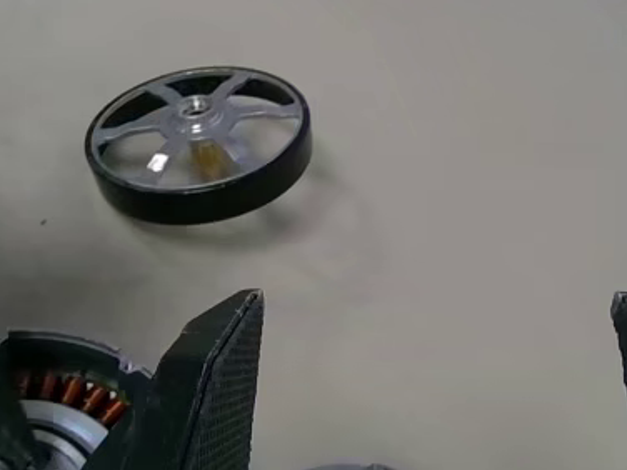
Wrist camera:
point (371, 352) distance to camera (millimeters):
183
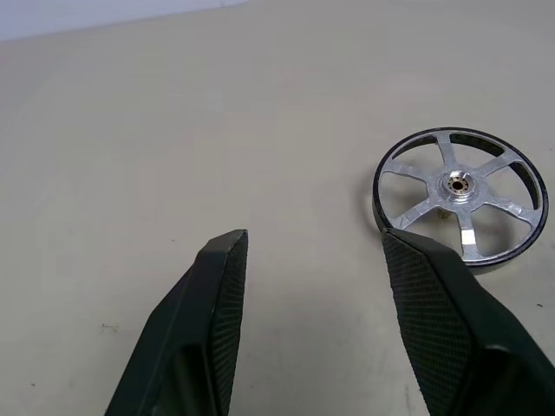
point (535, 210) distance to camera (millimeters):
155
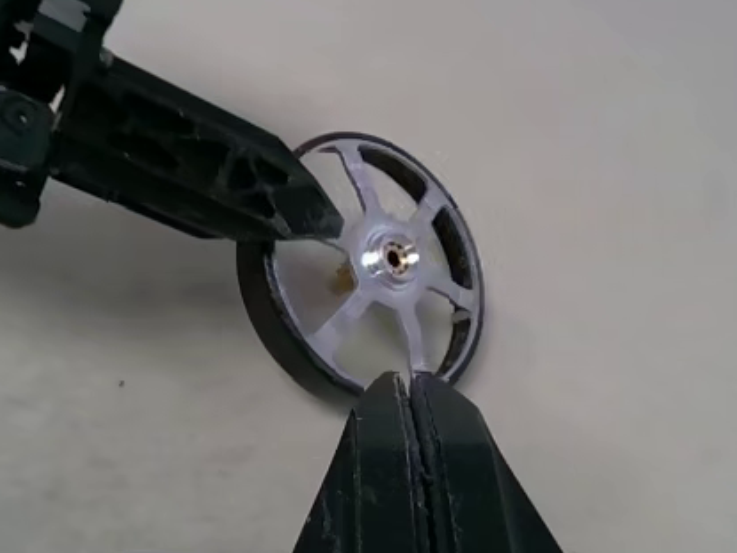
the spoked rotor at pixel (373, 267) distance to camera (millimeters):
197
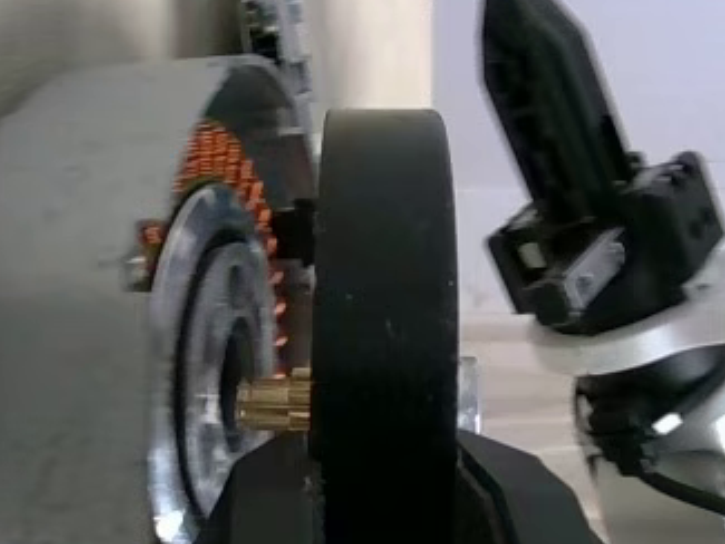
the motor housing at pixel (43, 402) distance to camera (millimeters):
91
